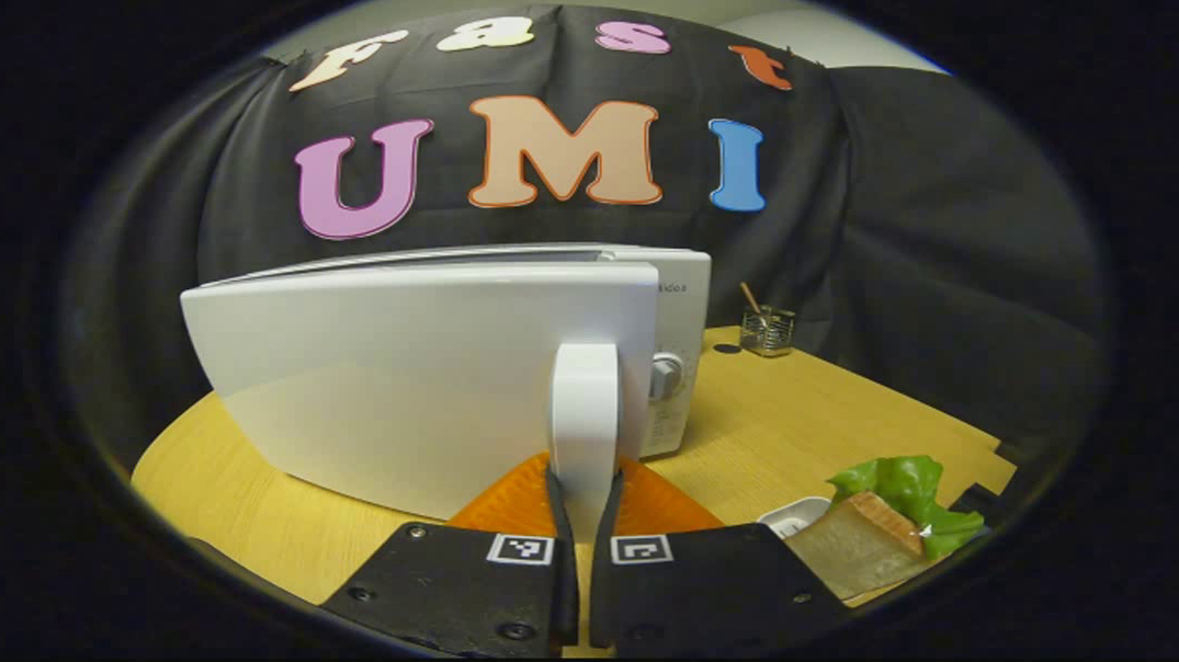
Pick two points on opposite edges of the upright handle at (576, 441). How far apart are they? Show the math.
Real size: about 2.4 cm
Edges: (549, 441), (618, 443)
Apparent size = sqrt((618 - 549)^2 + (443 - 441)^2) = 69 px
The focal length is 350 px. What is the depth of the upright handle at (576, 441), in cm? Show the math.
Distance from the camera = focal length * real size / apparent size = 350 * 2.4 / 69 = 12.2 cm
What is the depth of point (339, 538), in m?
0.170
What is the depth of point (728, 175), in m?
0.606
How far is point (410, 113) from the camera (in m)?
0.461
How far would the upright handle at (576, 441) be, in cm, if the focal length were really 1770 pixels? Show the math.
Distance from the camera = focal length * real size / apparent size = 1770 * 2.4 / 69 = 61.6 cm
